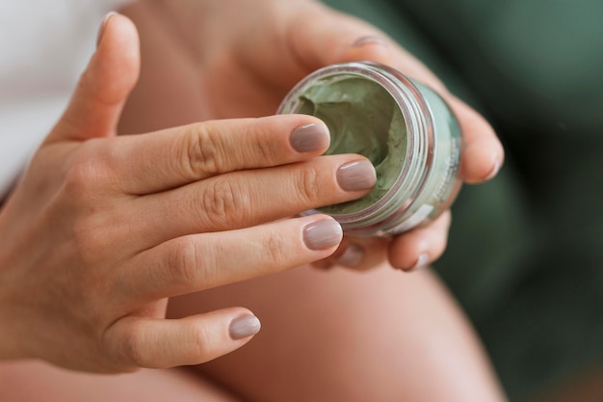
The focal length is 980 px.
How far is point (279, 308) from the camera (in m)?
0.404
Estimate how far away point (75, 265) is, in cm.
33.6
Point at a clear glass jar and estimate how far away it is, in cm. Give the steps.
Location: (387, 143)
Edge pixels: (335, 66), (433, 218)
Size in pixels = sqrt((433 - 335)^2 + (218 - 66)^2) = 181 px
Physical size ≈ 6.2 cm
Depth = focal length * physical size / size in pixels = 980 * 6.2 / 181 = 33.6 cm
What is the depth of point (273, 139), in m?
0.312
